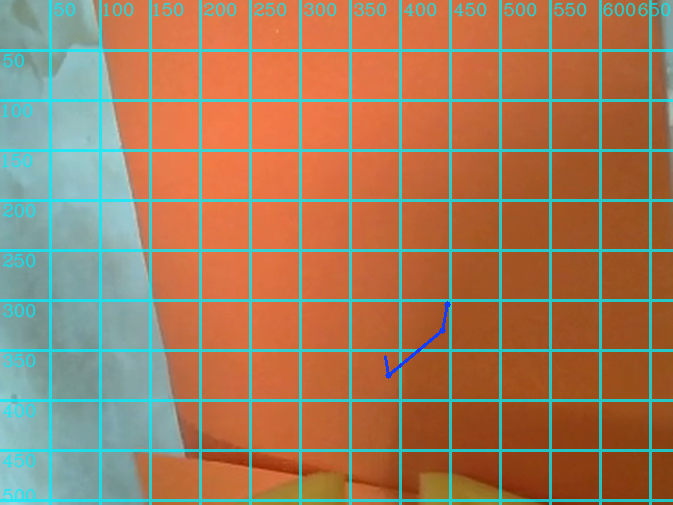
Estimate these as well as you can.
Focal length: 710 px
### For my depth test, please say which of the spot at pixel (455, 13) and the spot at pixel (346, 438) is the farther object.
the spot at pixel (346, 438)

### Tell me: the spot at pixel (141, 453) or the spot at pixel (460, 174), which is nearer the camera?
the spot at pixel (460, 174)

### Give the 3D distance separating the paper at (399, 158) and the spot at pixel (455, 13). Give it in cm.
2.0 centimeters

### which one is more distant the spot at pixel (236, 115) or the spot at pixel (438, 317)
the spot at pixel (236, 115)

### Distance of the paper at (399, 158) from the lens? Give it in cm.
9.1 centimeters

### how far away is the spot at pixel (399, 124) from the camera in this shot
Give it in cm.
9.0 centimeters

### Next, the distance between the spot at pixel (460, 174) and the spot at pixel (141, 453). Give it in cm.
11.4 centimeters

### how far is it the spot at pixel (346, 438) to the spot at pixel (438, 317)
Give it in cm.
3.0 centimeters

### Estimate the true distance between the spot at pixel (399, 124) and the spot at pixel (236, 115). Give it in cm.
3.5 centimeters

